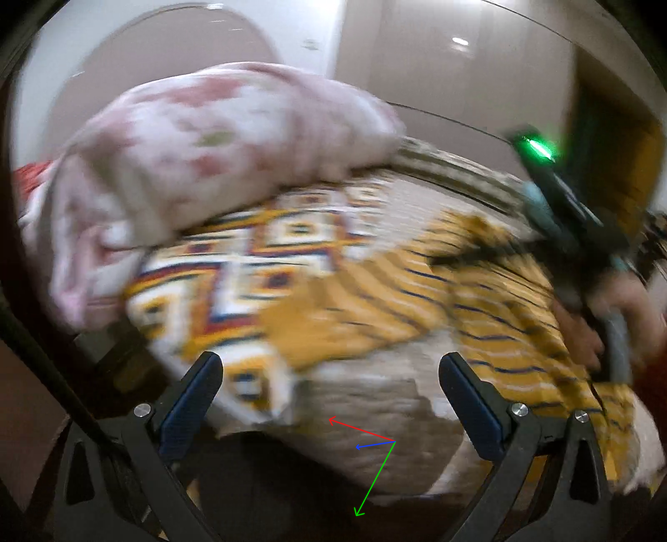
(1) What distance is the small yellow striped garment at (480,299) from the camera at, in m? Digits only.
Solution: 0.271
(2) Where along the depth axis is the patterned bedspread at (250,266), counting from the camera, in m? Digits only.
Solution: 0.285
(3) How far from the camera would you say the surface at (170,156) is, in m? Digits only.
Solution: 0.244
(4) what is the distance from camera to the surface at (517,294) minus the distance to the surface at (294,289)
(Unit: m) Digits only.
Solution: 0.041
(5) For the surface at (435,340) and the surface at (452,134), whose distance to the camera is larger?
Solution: surface at (452,134)
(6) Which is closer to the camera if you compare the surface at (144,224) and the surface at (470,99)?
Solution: surface at (144,224)
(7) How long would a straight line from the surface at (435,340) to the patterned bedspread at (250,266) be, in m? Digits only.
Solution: 0.215
